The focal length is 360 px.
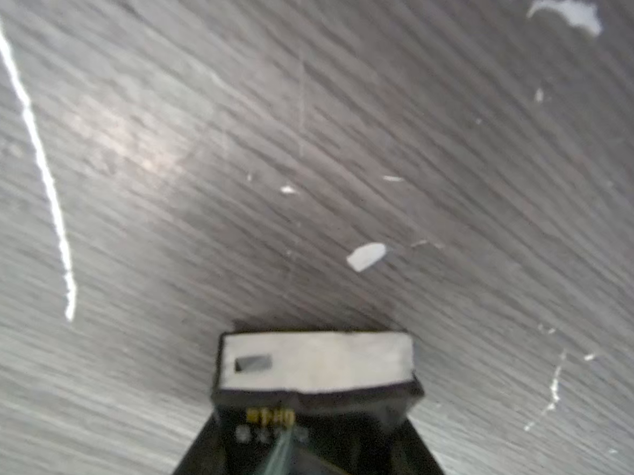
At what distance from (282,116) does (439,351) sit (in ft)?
0.23

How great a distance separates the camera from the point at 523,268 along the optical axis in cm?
9.0

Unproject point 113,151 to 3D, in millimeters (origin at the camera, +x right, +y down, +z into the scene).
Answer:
(-40, -16, 70)

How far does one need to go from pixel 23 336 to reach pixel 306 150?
0.08 metres

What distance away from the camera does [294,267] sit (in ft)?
0.28

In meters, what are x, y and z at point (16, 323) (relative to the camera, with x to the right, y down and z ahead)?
(-0.070, 0.018, 0.086)

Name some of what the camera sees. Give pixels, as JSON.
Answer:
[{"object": "soft black pack", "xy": [315, 362]}]

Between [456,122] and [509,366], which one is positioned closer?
[456,122]

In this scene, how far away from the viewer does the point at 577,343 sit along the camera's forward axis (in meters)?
0.10

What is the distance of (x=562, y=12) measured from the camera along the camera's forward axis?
64 millimetres

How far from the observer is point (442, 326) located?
0.316 ft

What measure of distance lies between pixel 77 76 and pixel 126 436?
90 mm

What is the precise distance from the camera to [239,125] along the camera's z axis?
0.226 ft

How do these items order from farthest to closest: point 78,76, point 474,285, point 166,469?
point 166,469
point 474,285
point 78,76

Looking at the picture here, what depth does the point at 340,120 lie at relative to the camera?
0.07 metres

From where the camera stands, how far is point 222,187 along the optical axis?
0.07 m

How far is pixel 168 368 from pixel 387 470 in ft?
0.19

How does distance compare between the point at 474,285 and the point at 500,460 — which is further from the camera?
the point at 500,460
